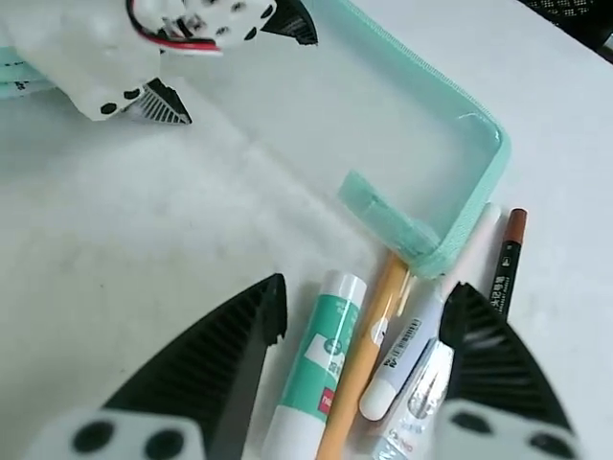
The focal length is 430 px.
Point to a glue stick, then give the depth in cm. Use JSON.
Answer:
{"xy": [326, 354], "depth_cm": 17.2}

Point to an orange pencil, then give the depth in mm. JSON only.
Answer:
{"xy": [375, 325], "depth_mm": 194}

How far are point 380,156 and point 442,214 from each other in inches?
1.89

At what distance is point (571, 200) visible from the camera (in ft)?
0.941

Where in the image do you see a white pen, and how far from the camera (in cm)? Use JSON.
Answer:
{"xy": [402, 344], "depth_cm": 19.3}

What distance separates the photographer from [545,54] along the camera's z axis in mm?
341

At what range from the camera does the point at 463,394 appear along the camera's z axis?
86mm

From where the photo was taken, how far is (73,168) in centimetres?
19.1

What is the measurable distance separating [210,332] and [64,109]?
15.8cm

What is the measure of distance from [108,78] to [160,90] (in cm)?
4.7

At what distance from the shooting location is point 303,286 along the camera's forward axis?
0.656ft

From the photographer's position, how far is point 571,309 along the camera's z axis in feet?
0.817

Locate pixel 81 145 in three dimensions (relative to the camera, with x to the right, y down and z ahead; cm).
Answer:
(-10.7, -3.9, 19.8)

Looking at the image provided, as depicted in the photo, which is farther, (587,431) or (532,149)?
(532,149)

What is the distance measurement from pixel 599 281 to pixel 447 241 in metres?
0.128

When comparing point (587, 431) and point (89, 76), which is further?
point (587, 431)

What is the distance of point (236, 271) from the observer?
19.3 centimetres

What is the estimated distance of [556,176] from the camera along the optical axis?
0.292 m

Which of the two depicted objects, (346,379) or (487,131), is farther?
(487,131)

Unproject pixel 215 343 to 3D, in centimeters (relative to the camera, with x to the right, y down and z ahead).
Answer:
(-2.4, 2.6, 10.0)
